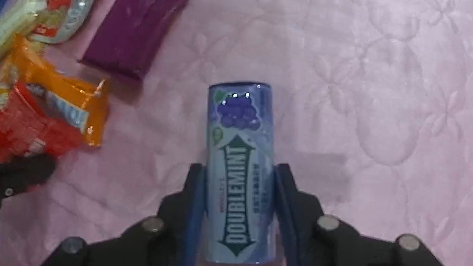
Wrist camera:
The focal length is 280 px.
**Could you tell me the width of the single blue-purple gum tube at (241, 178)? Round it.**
3 centimetres.

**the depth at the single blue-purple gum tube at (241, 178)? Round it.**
11 centimetres.

